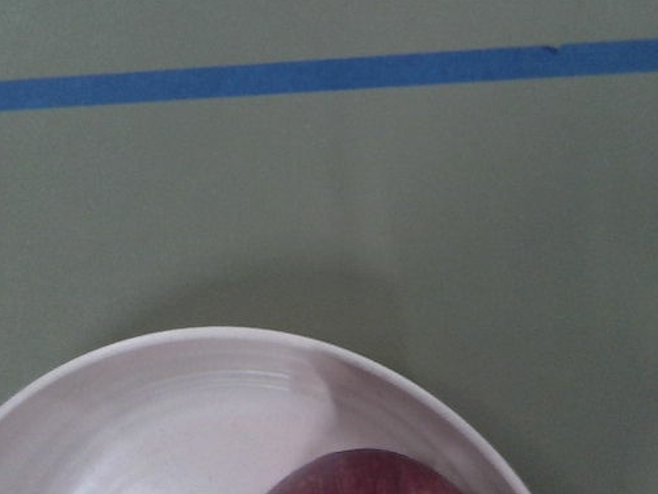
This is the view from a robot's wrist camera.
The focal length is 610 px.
[request] distance from camera to pixel [365, 426]?
A) 50.2 centimetres
B) 30.4 centimetres
C) 18.4 centimetres
[reply] C)
[request] What's the camera's distance to pixel [314, 411]?
A) 36.4 centimetres
B) 18.6 centimetres
C) 71.1 centimetres
D) 9.5 centimetres
[reply] B)
[request] Estimate the distance between the camera and pixel [529, 159].
A) 37.8 centimetres
B) 18.6 centimetres
C) 26.6 centimetres
D) 53.9 centimetres
[reply] B)
